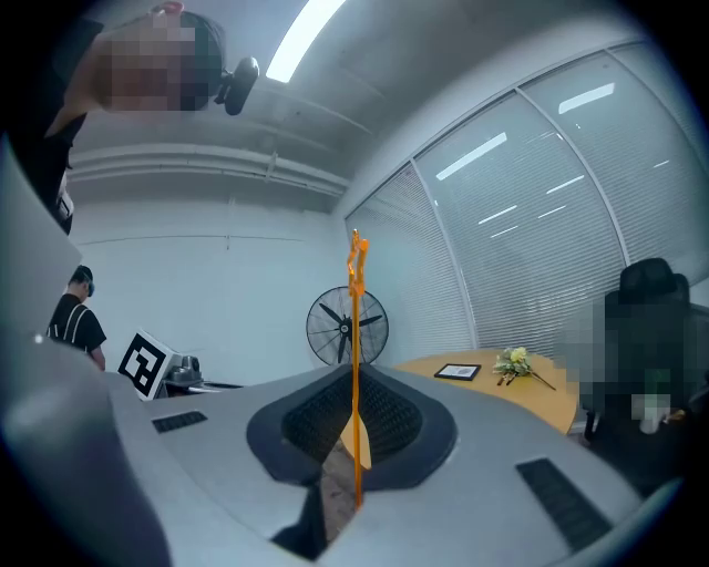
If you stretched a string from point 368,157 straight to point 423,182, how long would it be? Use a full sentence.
distance from point 368,157 to point 423,182 is roughly 0.86 metres
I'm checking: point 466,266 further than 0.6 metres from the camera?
yes
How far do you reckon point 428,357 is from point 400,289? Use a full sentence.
distance from point 428,357 to point 400,289 is roughly 0.65 metres
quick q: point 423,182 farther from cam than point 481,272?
yes
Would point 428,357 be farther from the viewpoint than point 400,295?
no
